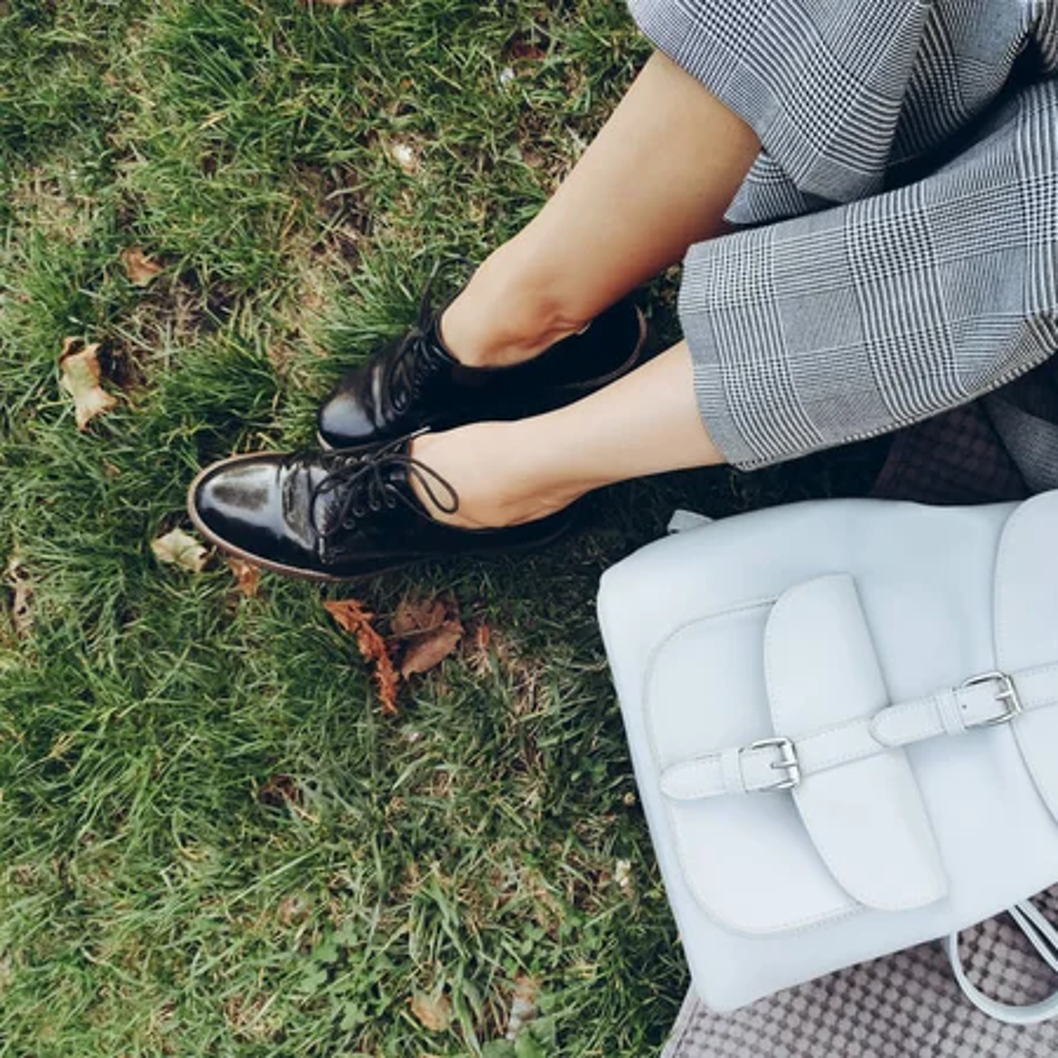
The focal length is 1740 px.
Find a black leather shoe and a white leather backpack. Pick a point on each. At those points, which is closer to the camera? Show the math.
Black leather shoe: pixel (342, 511), depth ≈ 117.5 cm
White leather backpack: pixel (892, 730), depth ≈ 94.6 cm
Depths: 94.6 < 117.5
Closer: white leather backpack
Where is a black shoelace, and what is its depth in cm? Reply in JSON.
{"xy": [377, 487], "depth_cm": 115.8}
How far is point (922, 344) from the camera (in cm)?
89.3
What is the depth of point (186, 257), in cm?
127.9
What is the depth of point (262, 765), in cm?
125.9
